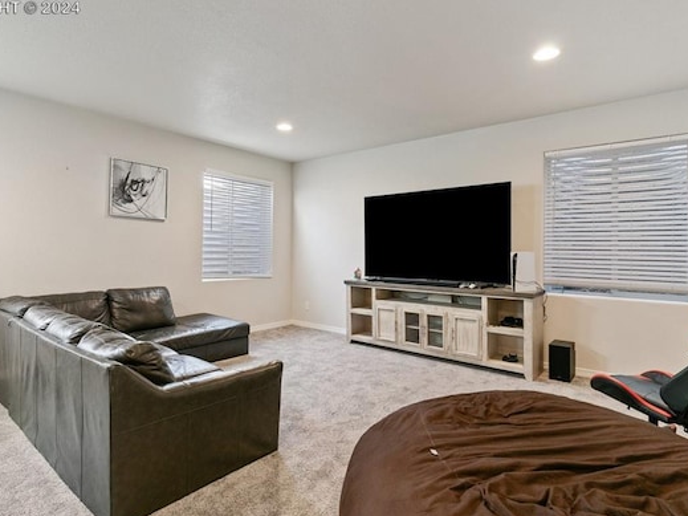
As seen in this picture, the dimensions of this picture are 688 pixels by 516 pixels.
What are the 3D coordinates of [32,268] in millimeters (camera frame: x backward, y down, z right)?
(-3593, 97, -2936)

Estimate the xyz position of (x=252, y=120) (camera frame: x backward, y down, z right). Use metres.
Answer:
(-4.13, -1.50, -1.00)

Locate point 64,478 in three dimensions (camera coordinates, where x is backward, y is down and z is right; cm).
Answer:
(-198, 113, -144)

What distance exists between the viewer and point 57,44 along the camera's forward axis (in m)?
2.60

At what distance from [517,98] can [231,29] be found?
101 inches

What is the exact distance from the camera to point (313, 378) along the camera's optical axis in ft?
11.9

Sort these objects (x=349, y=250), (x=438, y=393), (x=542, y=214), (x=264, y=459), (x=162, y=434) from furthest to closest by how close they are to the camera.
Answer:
1. (x=349, y=250)
2. (x=542, y=214)
3. (x=438, y=393)
4. (x=264, y=459)
5. (x=162, y=434)

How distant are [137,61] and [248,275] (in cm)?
328

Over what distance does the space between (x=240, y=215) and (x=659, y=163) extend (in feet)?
15.7

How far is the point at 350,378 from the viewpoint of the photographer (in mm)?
3661

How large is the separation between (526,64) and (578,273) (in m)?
2.11

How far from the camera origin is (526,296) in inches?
142

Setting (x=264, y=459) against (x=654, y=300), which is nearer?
(x=264, y=459)

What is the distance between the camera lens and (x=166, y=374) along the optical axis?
1902 mm

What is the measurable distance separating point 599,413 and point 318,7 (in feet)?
8.01

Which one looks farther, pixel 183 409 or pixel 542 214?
pixel 542 214

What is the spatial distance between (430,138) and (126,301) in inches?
154

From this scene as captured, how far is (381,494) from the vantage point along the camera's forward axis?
1.06 metres

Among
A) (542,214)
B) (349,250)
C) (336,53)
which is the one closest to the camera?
(336,53)

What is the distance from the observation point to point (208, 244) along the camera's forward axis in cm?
510

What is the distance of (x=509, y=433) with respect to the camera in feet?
4.29

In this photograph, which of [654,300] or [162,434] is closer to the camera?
[162,434]

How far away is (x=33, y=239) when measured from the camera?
11.8ft
